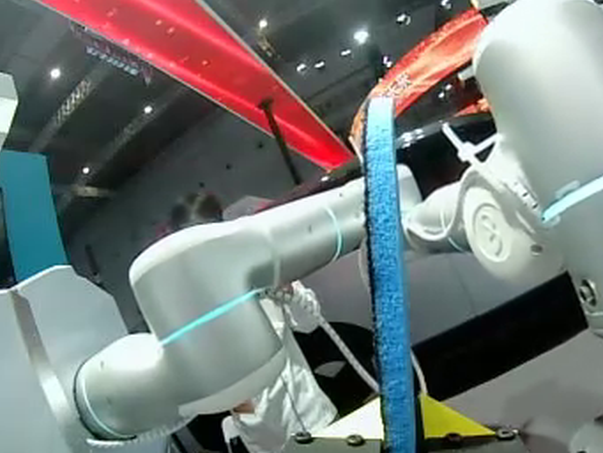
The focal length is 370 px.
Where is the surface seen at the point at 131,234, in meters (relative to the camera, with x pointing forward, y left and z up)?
(7.100, 3.494, -0.081)

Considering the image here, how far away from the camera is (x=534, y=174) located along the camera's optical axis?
164mm

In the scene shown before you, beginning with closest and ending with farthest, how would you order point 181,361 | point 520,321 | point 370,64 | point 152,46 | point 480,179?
1. point 480,179
2. point 181,361
3. point 520,321
4. point 152,46
5. point 370,64

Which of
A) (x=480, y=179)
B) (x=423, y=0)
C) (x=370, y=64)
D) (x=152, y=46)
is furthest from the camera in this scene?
(x=370, y=64)

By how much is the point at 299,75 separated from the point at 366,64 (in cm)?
131.4

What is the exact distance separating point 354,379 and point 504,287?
1.294 metres

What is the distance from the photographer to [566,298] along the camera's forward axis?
7.082ft

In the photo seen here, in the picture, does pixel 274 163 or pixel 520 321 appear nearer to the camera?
pixel 520 321

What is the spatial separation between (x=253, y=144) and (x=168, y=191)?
192.0 cm

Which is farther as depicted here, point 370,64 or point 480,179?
point 370,64

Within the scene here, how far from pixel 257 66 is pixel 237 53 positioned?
1.580 ft

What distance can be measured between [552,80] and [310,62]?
729.9cm

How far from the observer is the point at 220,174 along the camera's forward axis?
701.3 cm

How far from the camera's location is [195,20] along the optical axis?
4.960 m

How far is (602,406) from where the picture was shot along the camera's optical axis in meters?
0.446

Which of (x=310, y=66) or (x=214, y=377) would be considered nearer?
(x=214, y=377)

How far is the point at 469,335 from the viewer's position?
2.400 metres

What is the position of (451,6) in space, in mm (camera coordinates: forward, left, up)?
(5958, -2561, 4369)

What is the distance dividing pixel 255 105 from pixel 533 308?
5.902 m

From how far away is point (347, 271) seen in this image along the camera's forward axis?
268.1 centimetres

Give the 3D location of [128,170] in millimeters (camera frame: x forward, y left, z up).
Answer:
(7432, 3790, 1227)

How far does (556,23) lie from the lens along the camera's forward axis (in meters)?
0.135

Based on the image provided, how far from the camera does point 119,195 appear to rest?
729.7 cm
